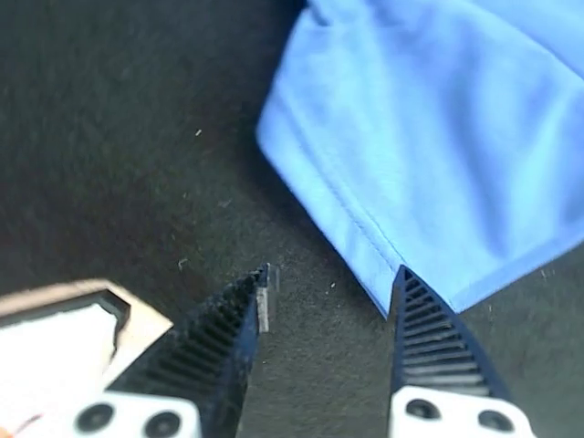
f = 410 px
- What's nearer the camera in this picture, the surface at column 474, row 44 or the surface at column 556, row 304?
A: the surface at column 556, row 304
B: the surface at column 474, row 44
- B: the surface at column 474, row 44
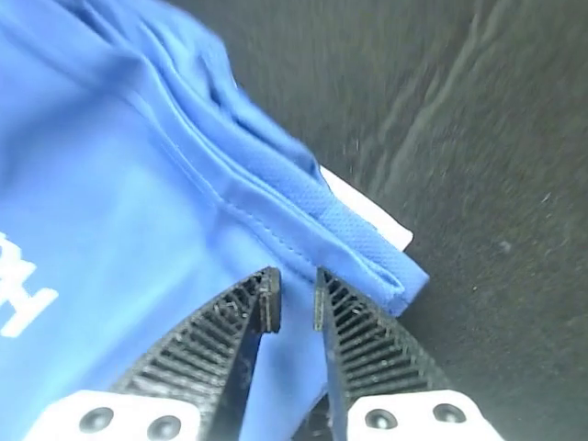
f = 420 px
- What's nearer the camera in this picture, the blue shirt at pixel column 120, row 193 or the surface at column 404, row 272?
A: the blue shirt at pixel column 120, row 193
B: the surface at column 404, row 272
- B: the surface at column 404, row 272
